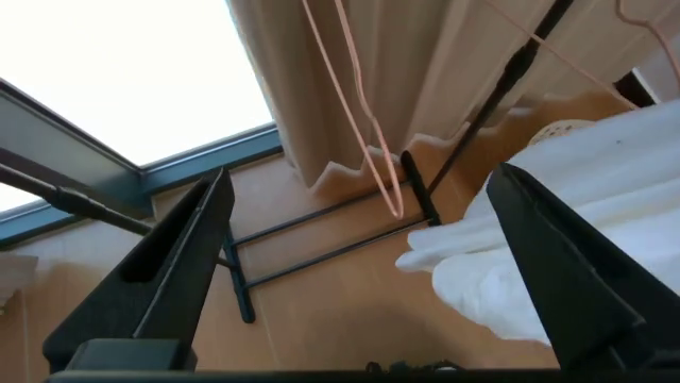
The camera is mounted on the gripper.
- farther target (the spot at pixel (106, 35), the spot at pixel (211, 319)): The spot at pixel (211, 319).
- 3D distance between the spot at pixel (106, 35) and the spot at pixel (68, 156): 35.9 centimeters.
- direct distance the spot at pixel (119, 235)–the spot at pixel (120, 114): 52.6 centimeters.
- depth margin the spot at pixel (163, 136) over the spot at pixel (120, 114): 17.7 centimeters.
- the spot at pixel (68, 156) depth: 93.8 centimeters.
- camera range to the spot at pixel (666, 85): 120.6 centimeters.
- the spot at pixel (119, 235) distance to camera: 133.8 centimeters.
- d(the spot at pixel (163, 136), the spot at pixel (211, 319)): 67.2 centimeters.
